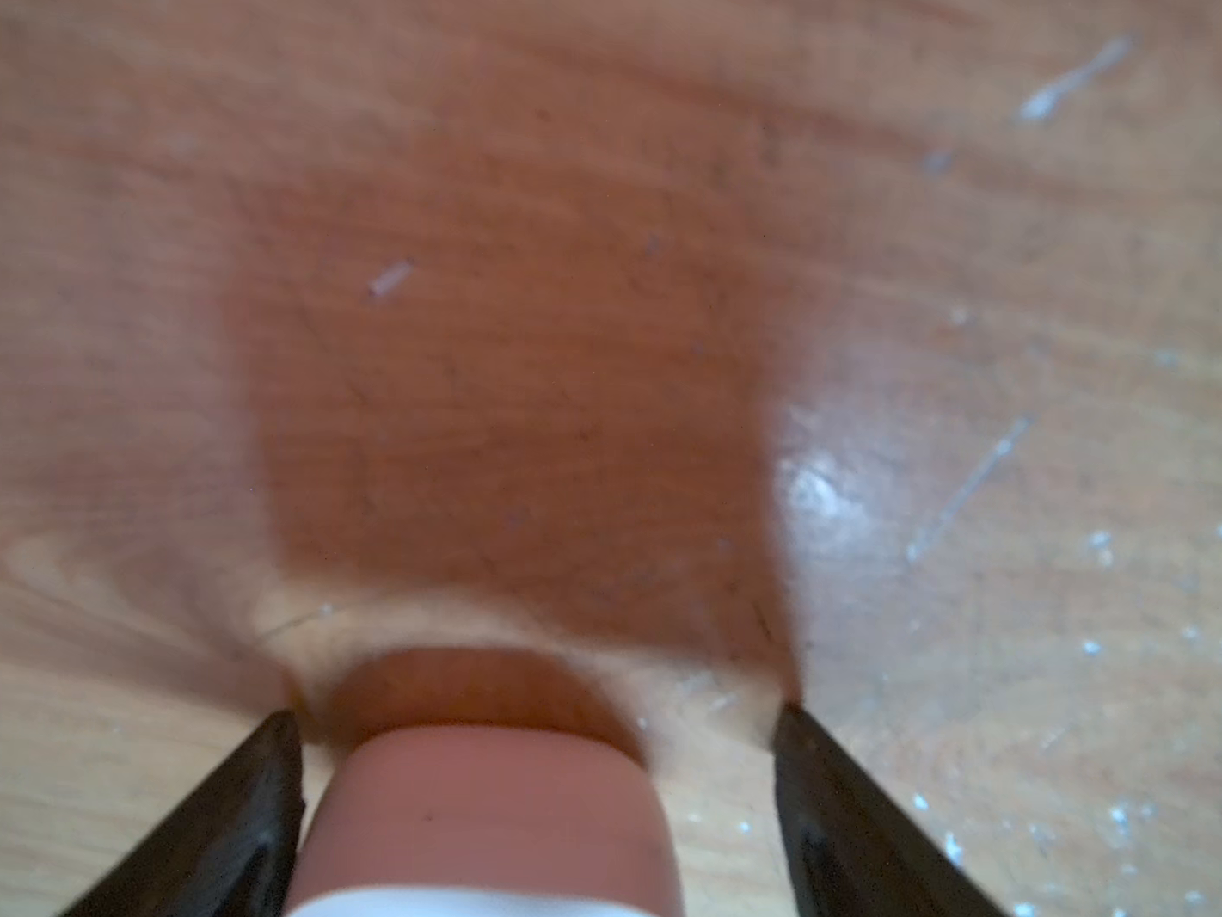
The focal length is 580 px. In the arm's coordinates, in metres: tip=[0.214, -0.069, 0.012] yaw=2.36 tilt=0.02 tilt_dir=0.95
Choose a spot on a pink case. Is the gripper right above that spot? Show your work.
Pink case: pixel (485, 806)
Spot straight below the gripper: (534, 739)
Gap right in the picture ≈ -0.006 m
Gap up in the picture ≈ 0.006 m, after correcting for the viewing angle (in raw pixels, the point is below the landing spot)
Picture right, in the arm's axes = (cos(yaw), sin(yaw)) = (cos(2.36), sin(2.36)) = (-0.710, 0.704)
Picture up, in the arm's axes = (-sin(yaw), cos(yaw)) = (-0.704, -0.710)
Move = gap right × picture right + gap up × picture up = -0.006 × (-0.710, 0.704) + 0.006 × (-0.704, -0.710) = (0.000, -0.008) m
Goal = tip + move = (0.214, -0.069) + (0.000, -0.008) = (0.214, -0.077) m
Length of the move = √(0.000² + (-0.008)²) = 0.008 m
Lined up (within 0.02 m)? 0.008 < 0.02, so yes
